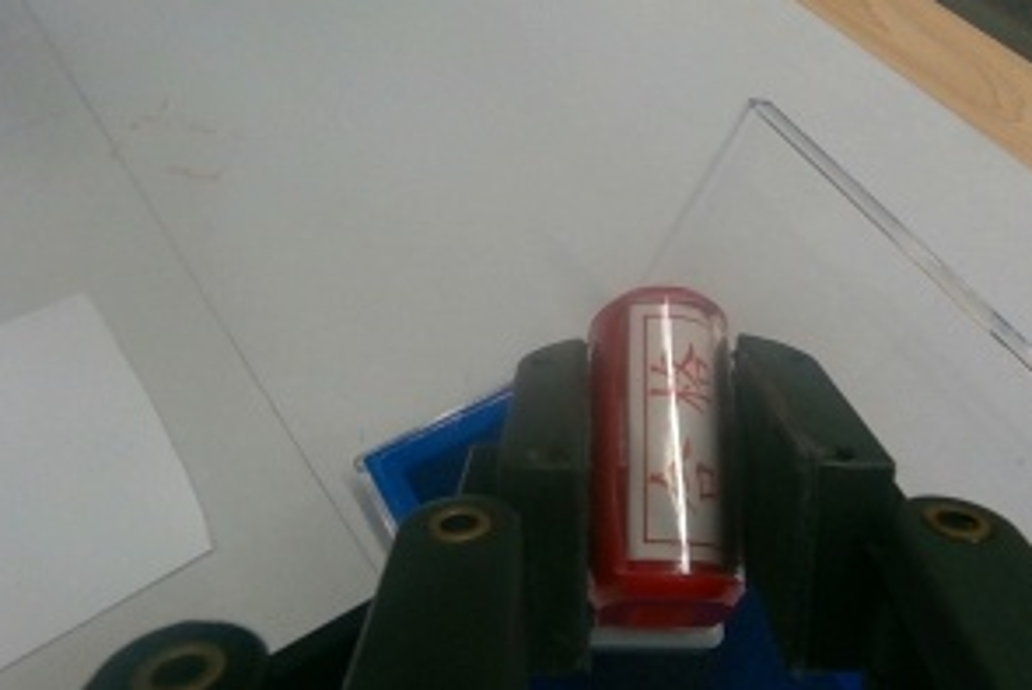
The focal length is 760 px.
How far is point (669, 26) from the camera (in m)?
0.35
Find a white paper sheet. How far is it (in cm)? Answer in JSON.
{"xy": [26, 506], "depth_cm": 20.7}
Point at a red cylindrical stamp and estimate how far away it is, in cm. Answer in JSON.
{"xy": [662, 565], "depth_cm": 8.5}
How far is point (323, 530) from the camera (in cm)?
21.0
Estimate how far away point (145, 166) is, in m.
0.28
